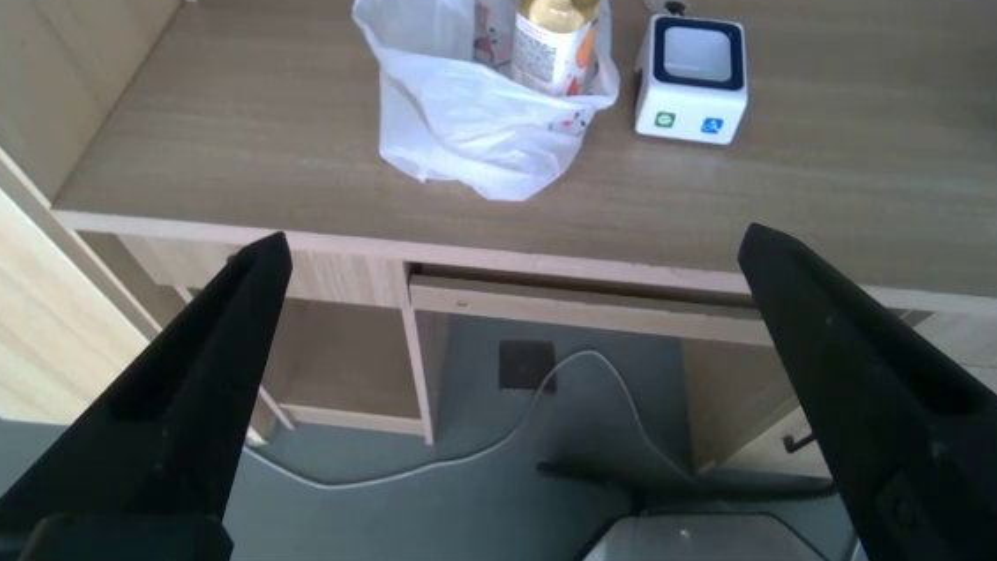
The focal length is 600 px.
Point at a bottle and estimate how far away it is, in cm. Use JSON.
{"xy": [558, 0], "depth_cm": 45.7}
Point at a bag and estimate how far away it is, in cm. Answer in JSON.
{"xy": [477, 131], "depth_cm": 48.0}
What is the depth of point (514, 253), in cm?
49.5
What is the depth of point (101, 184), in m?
0.534
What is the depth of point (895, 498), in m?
0.082
